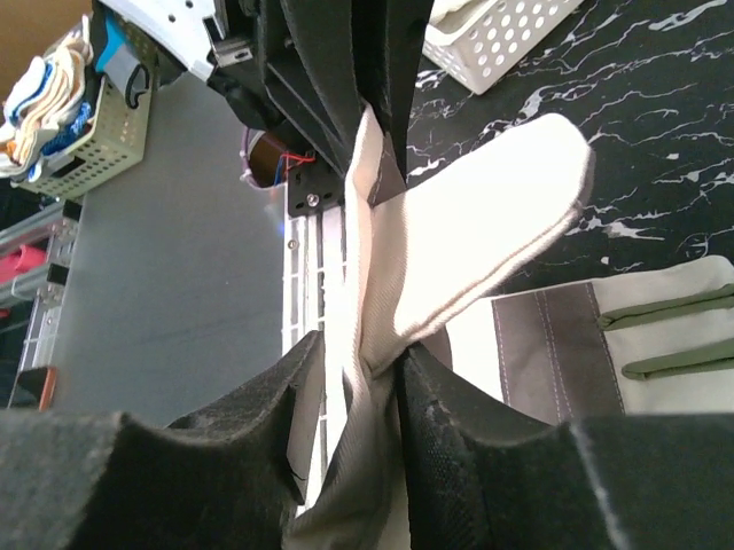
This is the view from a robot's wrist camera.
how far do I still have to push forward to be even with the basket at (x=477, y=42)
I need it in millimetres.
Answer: The approach-axis offset between the TCP and the basket at (x=477, y=42) is 305 mm.
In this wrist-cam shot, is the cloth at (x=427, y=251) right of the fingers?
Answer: Yes
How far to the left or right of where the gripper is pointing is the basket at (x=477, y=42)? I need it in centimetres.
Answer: For the fingers to line up with the basket at (x=477, y=42), the hand should shift 9.2 cm to the right.
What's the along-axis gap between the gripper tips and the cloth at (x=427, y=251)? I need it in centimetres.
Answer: In the pointing direction, the distance still to close between the jaws and the cloth at (x=427, y=251) is 1.0 cm.
